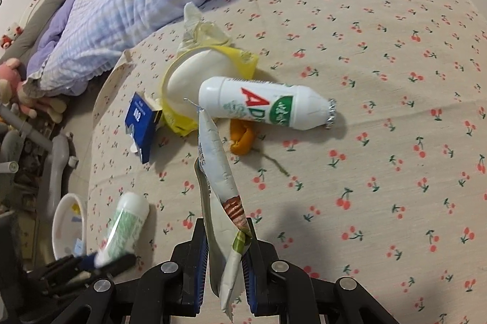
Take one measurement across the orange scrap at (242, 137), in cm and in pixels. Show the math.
Real span: about 2.5 cm
Edge pixels: (229, 137), (255, 137)
Span in the image = 255 - 229 = 26 px
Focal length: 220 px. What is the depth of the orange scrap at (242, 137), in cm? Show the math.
Distance = focal length * real span / span in the image = 220 * 2.5 / 26 = 21.2 cm
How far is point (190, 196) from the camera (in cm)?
23.0
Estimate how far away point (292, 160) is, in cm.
18.8
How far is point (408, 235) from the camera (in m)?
0.124
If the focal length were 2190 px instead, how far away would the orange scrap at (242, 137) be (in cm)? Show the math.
Distance = focal length * real span / span in the image = 2190 * 2.5 / 26 = 210.6 cm
